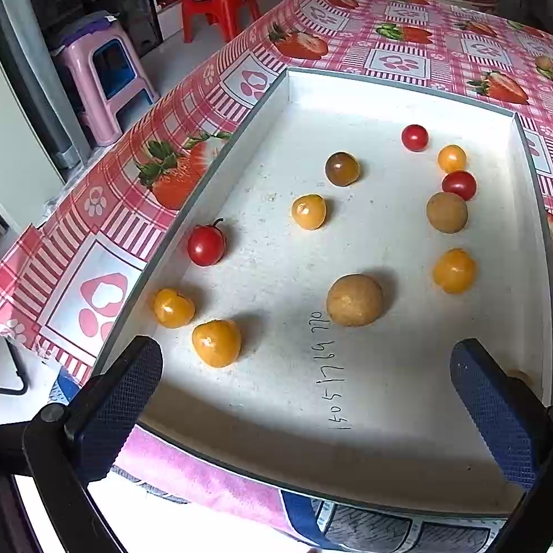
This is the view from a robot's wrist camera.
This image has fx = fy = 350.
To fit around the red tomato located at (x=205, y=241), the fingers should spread 2.2 centimeters.
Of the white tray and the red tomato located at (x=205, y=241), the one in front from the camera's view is the white tray.
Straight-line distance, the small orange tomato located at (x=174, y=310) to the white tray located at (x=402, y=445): 13.0 centimeters.
